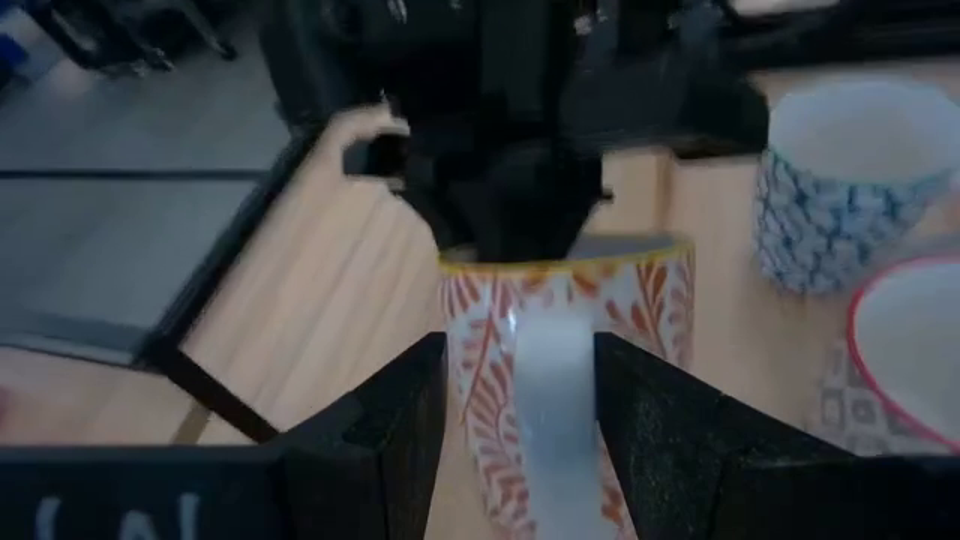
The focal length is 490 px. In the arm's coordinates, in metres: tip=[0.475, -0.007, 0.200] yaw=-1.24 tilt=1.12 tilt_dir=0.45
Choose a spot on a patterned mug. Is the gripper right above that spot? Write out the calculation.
Patterned mug: at (861, 158)
Where the gripper would land: (530, 367)
Error right in the image ≈ 0.174 m
Error up in the image ≈ 0.163 m
Image right, in the arm's axes = (cos(yaw), sin(yaw)) = (cos(-1.24), sin(-1.24)) = (0.325, -0.946)
Image up, in the arm's axes = (-sin(yaw), cos(yaw)) = (0.946, 0.325)
Move = error right · image right + error up · image up = 0.174 · (0.325, -0.946) + 0.163 · (0.946, 0.325) = (0.211, -0.112) m
Target = tip + move = (0.475, -0.007) + (0.211, -0.112) = (0.686, -0.119) m
Length of the move = √(0.211² + (-0.112)²) = 0.239 m
Lined up (within 0.02 m)? 0.239 ≥ 0.02, so no
